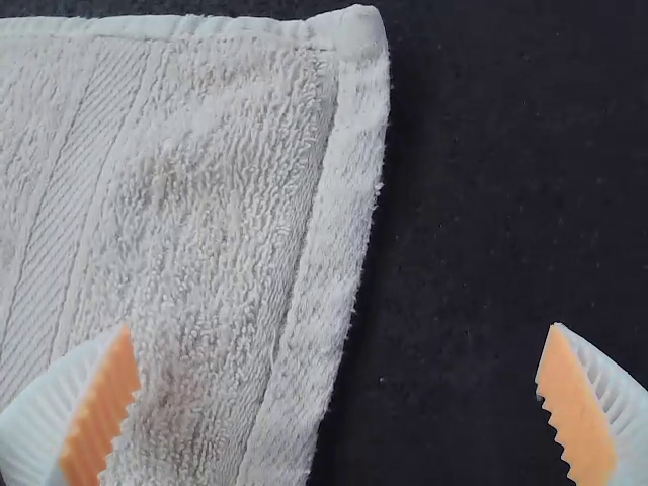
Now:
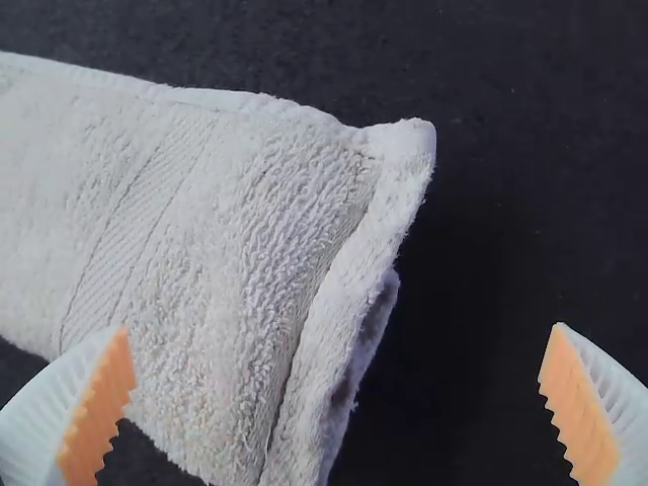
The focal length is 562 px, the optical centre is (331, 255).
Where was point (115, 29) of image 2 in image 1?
out of view
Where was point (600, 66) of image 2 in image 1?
out of view
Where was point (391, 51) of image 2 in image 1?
out of view
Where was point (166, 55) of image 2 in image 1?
out of view
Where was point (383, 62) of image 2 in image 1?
out of view
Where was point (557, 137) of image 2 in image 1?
out of view
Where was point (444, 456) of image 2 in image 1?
out of view
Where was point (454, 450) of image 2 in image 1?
out of view
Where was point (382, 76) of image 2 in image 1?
out of view
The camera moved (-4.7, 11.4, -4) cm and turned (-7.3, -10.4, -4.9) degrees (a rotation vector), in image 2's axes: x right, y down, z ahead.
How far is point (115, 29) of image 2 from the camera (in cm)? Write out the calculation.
In image 1: out of view, so can't triangulate
Estimated depth ≈ 20.2 cm
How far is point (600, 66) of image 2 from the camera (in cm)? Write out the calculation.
In image 1: out of view, so can't triangulate
Estimated depth ≈ 15.1 cm
